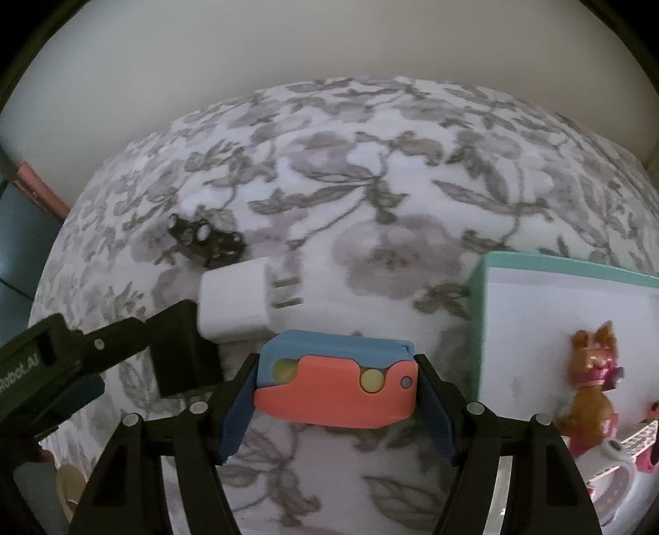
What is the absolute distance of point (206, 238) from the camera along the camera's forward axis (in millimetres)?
139

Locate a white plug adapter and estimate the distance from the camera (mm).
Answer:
[235, 305], 123 mm

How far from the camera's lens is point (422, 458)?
102 mm

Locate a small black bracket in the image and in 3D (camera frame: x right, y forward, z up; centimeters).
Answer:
(206, 239), at (-7.8, 13.9, 3.1)

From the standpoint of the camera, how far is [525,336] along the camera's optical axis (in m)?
0.110

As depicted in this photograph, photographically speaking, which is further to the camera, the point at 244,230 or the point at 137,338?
the point at 244,230

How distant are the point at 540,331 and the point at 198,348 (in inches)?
7.53

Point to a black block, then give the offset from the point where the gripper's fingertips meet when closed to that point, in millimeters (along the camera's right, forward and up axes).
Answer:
(185, 354), offset (-81, -13, 2)

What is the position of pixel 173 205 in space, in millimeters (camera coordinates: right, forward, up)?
(-164, 211, 87)

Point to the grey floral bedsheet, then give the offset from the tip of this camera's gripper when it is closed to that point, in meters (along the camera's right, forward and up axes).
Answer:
(371, 198), offset (0.024, 0.034, 0.099)

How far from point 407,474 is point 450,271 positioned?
0.374 ft

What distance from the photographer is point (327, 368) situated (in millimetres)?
96

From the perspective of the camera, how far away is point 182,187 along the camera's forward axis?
0.719 ft

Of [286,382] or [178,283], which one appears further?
[178,283]

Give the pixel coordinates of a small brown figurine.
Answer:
[593,371]

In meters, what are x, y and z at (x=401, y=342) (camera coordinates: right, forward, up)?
(0.029, 0.106, -0.023)

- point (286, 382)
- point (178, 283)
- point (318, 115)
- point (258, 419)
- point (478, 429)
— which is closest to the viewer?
point (478, 429)

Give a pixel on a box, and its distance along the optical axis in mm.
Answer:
(480, 296), 102 mm

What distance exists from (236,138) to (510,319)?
304 millimetres

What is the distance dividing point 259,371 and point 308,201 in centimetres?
12.1

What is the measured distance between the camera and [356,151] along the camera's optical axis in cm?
17.7

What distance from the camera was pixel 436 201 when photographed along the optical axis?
0.153 meters

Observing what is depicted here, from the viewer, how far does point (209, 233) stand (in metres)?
0.138
